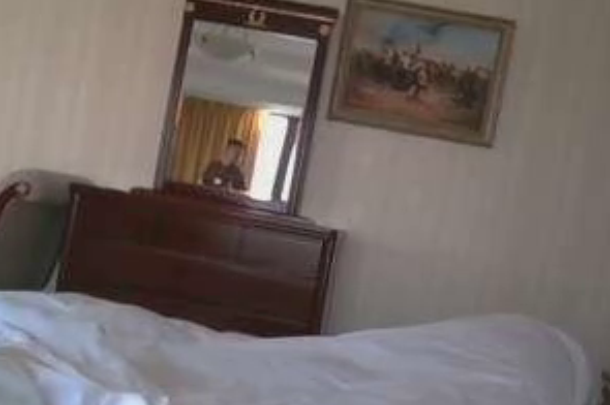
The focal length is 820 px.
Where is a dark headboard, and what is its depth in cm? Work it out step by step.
Pixel: (214, 265)
Endpoints: (66, 237), (327, 284)
Size in pixels = sqrt((327 - 66)**2 + (284 - 237)**2) = 265 px
Physical size ~ 112.7 cm
Distance from the camera = focal length * physical size / size in pixels = 820 * 112.7 / 265 = 348.7 cm
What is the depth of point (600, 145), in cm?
382.2
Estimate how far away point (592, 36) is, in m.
3.805
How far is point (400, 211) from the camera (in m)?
3.866
